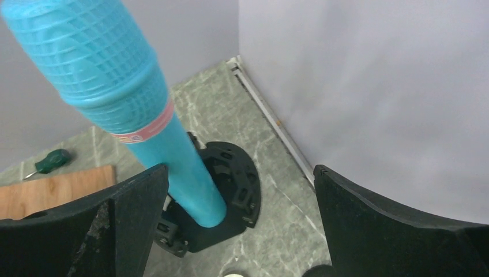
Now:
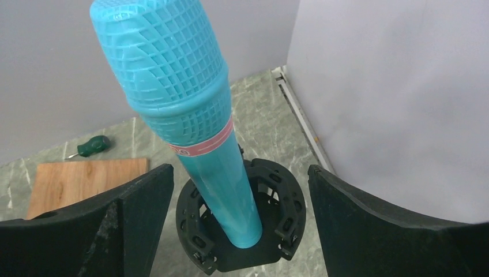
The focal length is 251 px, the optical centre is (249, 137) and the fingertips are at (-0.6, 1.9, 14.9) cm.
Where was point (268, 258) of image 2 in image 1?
[235, 232]
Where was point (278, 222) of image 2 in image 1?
[234, 194]
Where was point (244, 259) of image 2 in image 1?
[213, 237]
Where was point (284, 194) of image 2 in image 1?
[236, 169]
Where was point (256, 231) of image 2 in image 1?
[221, 210]
